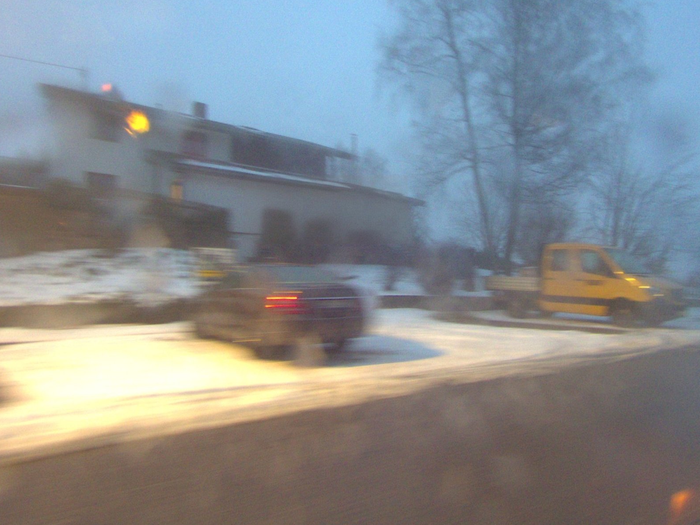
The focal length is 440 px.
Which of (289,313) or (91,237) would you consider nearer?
(289,313)

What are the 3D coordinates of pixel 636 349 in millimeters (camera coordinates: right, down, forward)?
(5050, 1479, 7635)

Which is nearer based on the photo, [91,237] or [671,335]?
[671,335]

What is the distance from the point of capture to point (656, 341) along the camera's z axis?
27.7ft

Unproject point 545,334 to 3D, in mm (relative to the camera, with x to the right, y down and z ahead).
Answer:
(3999, 1419, 8844)

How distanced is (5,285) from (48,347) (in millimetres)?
3913

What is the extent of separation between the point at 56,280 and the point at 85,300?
2052mm

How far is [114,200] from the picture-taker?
45.7 feet

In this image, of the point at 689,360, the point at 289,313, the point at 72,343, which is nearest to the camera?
the point at 289,313

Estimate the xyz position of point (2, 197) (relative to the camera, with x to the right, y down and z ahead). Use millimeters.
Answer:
(-9463, -1708, 11929)

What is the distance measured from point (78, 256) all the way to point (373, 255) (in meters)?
17.1

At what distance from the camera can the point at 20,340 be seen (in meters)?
8.09

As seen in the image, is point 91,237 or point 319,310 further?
point 91,237

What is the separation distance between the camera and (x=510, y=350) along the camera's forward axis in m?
7.32

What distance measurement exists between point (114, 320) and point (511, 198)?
19570 mm

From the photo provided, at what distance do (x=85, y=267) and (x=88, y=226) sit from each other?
1882mm

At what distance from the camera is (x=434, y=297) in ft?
49.7

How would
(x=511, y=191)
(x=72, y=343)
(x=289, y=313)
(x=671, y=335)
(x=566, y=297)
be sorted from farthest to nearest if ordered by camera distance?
1. (x=511, y=191)
2. (x=566, y=297)
3. (x=671, y=335)
4. (x=72, y=343)
5. (x=289, y=313)

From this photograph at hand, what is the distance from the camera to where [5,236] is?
39.2 feet

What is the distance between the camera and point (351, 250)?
26096 mm

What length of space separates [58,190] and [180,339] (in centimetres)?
755

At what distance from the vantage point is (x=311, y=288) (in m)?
6.28

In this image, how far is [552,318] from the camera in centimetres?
1300
